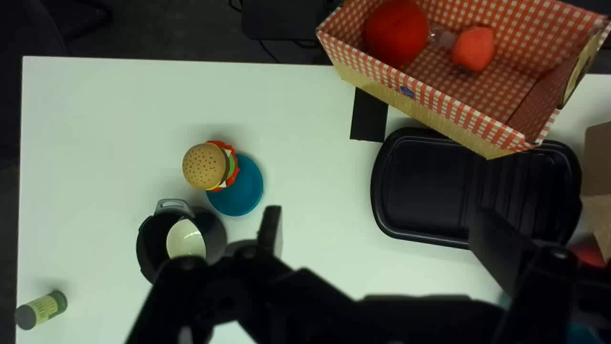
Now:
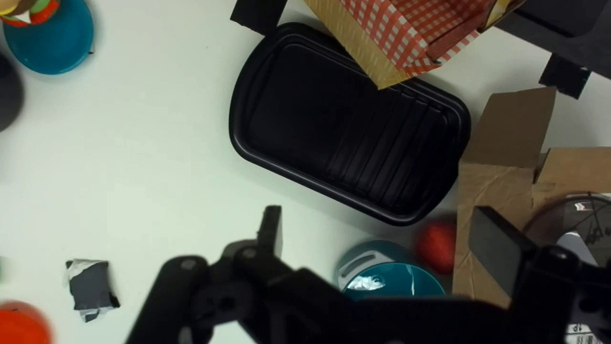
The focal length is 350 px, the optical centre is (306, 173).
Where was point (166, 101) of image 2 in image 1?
[321, 210]
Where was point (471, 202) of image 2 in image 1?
[606, 227]
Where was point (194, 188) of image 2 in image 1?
[358, 269]
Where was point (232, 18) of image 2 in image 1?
[351, 137]
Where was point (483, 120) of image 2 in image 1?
[588, 151]
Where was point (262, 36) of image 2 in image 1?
[379, 144]
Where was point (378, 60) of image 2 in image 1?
[483, 144]
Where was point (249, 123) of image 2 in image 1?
[387, 209]
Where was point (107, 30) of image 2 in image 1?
[269, 174]
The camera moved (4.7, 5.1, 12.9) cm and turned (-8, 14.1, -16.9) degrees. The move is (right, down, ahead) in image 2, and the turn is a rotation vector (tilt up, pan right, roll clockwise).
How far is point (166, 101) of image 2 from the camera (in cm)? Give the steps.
Same point in image 1: (321, 210)
Lens distortion: small
With the camera's turn undone = (321, 210) rotated by (8, -14.1, 16.9) degrees = (231, 152)
Shift in x = 231 - 166 = 65 px
Pixels from centre = 231 - 306 = -75 px
Depth = (focal length * move right - pixels from centre * move ahead) / shift = (350 * 4.7 - (-75) * 12.9) / 65 = (1645 - (-967.5)) / 65 = 2612.5 / 65 = 40.2 cm
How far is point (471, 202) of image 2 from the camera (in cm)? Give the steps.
Same point in image 1: (606, 227)
Lens distortion: small
With the camera's turn undone = (606, 227) rotated by (8, -14.1, 16.9) degrees = (460, 233)
Shift in y = 233 - 202 = 31 px
Pixels from centre = 233 - 173 = 60 px
Depth = (focal length * move down - pixels from centre * move ahead) / shift = (350 * 5.1 - 60 * 12.9) / 31 = (1785 - 774) / 31 = 1011 / 31 = 32.6 cm
